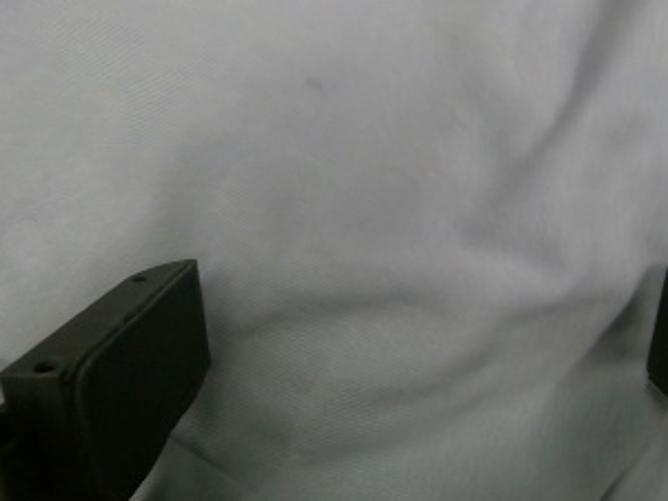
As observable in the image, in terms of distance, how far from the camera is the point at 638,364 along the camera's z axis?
0.312 ft

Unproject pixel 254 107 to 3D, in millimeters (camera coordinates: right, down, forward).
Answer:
(-19, -35, 120)

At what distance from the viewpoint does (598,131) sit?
0.375ft

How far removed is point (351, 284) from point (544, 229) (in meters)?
0.048

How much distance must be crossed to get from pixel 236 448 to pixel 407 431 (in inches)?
1.53

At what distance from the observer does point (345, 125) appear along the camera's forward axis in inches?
4.63

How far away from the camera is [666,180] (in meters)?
0.112

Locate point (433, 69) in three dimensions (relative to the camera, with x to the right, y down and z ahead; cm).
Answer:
(2.5, -4.5, 11.7)

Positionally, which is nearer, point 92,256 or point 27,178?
point 92,256

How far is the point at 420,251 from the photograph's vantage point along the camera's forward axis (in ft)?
0.368

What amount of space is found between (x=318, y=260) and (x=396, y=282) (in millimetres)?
19

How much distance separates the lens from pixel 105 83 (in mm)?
127

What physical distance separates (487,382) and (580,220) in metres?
0.045

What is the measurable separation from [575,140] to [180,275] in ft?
0.315

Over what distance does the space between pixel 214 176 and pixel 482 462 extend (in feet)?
0.304

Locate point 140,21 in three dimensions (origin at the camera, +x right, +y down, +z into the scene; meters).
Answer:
(-0.048, -0.058, 0.128)

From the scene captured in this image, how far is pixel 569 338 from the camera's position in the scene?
4.31 inches

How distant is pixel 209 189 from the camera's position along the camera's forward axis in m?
0.120

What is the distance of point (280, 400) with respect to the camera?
4.48 inches

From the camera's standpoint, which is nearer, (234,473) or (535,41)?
(234,473)
